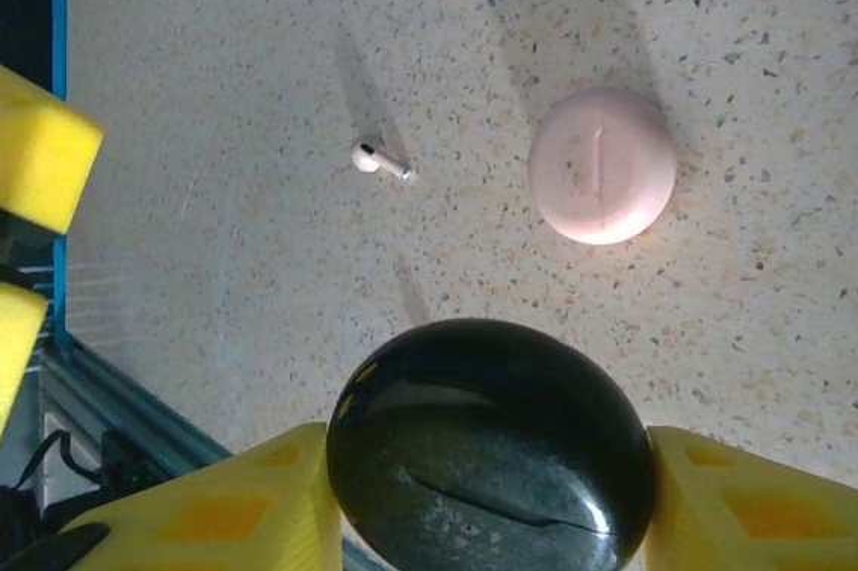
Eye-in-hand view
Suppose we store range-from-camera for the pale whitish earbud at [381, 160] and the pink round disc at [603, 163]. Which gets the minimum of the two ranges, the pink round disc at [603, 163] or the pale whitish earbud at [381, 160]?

the pink round disc

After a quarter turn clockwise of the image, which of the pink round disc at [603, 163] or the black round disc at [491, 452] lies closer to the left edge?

the black round disc

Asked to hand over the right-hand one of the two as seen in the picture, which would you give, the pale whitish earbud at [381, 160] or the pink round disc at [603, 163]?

the pink round disc

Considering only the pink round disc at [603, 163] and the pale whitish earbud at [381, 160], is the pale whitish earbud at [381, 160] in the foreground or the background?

the background

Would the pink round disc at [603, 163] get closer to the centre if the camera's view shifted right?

yes

